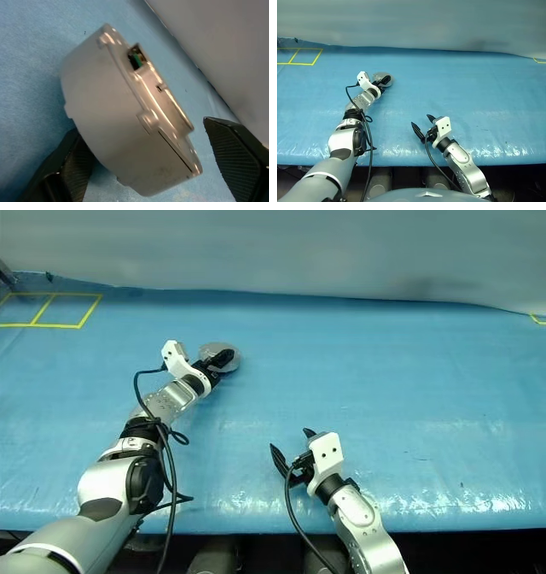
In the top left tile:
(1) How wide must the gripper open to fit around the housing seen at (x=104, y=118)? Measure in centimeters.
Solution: 4.6
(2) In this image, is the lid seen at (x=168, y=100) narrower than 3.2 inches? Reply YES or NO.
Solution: YES
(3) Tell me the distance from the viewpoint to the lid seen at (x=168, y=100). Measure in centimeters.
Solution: 7.9
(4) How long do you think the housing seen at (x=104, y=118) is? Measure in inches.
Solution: 3.4
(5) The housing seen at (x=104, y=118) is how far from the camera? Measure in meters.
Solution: 0.069
